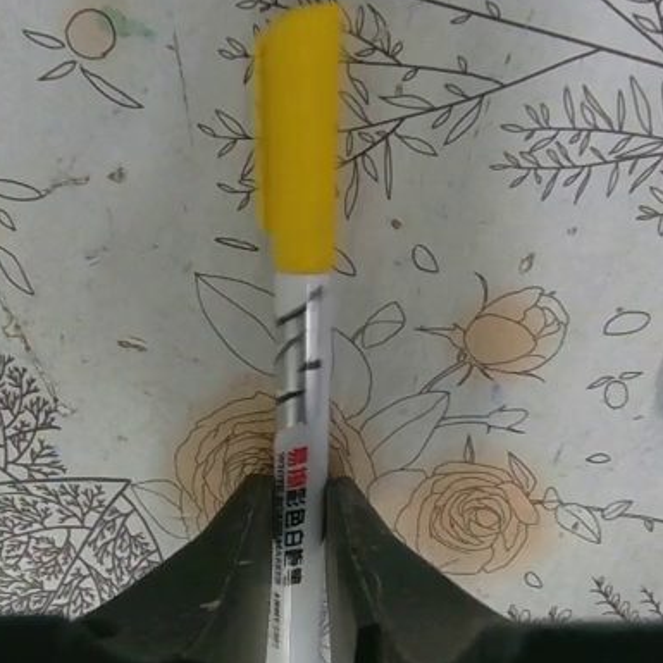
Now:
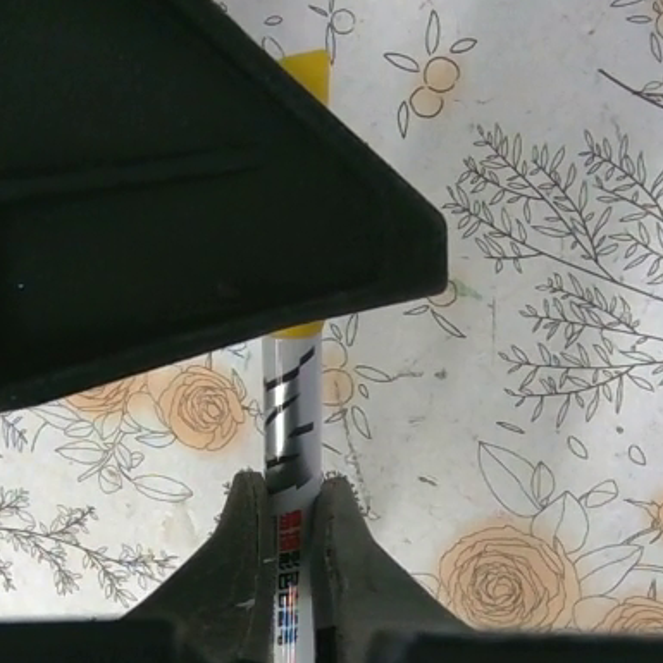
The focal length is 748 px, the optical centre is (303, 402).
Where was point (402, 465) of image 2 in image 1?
[90, 328]
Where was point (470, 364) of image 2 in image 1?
[159, 151]
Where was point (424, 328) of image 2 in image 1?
[76, 100]
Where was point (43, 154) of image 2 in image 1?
moved
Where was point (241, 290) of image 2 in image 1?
moved
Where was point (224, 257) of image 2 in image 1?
moved
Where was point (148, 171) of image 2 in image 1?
moved
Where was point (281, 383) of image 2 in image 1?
moved
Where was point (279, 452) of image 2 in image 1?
moved
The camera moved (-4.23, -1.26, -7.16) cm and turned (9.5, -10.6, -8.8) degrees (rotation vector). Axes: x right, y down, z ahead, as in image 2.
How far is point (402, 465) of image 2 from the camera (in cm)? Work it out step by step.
Match in image 1: (90, 328)
Lens distortion: small
Without the rotation = (90, 328) rotated by (-9.5, 10.6, 8.8) degrees = (238, 432)
Disparity in x = 238 - 402 = -164 px
Pixels from centre = 238 - 303 = -65 px
Depth = (focal length × move right - pixels from centre × move ahead) / disparity = (748 × (-4.23) - (-65) × (-7.16)) / (-164) = (-3164.04 - 465.4) / (-164) = -3629.44 / (-164) = 22.1 cm
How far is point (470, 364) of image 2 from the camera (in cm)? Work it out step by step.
Match in image 1: (159, 151)
Lens distortion: small
Without the rotation = (159, 151) rotated by (-9.5, 10.6, 8.8) degrees = (330, 278)
Disparity in x = 330 - 470 = -140 px
Pixels from centre = 330 - 303 = 27 px
Depth = (focal length × move right - pixels from centre × move ahead) / disparity = (748 × (-4.23) - 27 × (-7.16)) / (-140) = (-3164.04 - (-193.32)) / (-140) = -2970.72 / (-140) = 21.2 cm
